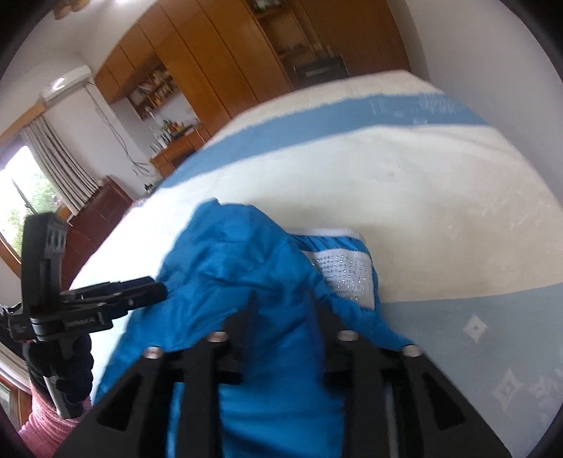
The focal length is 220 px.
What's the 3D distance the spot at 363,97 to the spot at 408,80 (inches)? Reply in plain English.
The 3D distance between the spot at 363,97 and the spot at 408,80 comes to 12.1 inches.

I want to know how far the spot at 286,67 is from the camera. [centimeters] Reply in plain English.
The distance from the camera to the spot at 286,67 is 164.0 centimeters.

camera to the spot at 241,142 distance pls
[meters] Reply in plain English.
In camera coordinates, the spot at 241,142 has a depth of 0.658 meters.

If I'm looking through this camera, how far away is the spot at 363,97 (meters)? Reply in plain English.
The spot at 363,97 sits 0.553 meters from the camera.

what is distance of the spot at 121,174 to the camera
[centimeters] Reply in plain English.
In camera coordinates, the spot at 121,174 has a depth of 214.2 centimeters.

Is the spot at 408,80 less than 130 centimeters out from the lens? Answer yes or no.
Yes.

